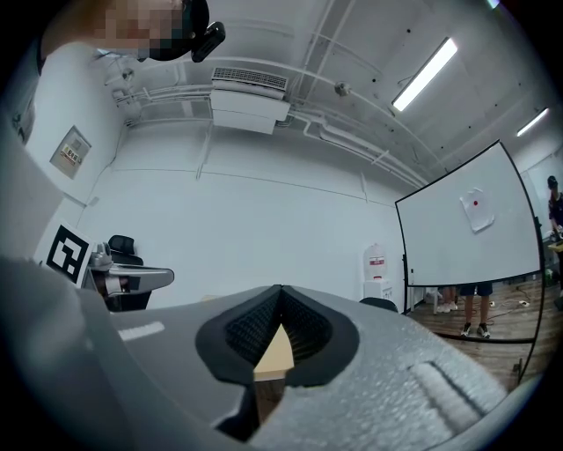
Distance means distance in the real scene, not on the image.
Q: Tell me the distance between the spot at (178,225) and the spot at (200,271). No need to be exact.
A: about 53 centimeters
Q: dist the spot at (220,271) to the spot at (230,124)? No need to be exact.
A: about 176 centimeters
Q: Depth reading at the spot at (233,140)? No need to be exact.
A: about 164 centimeters
Q: How far does the spot at (178,225) lie from the point of view of this shot? No need to be exact.
A: about 117 centimeters
Q: Figure out whether the spot at (220,271) or the spot at (305,120) is nearer the camera.
A: the spot at (220,271)
Q: farther from camera: the spot at (230,124) or the spot at (209,292)?
A: the spot at (230,124)
Q: Checking: how far is the spot at (233,140) from the spot at (305,120)? No need to be exact.
A: about 101 centimeters
Q: Tell me how far into the scene the spot at (200,271) sits, measured from the camera. No need to be exact.
A: about 112 centimeters
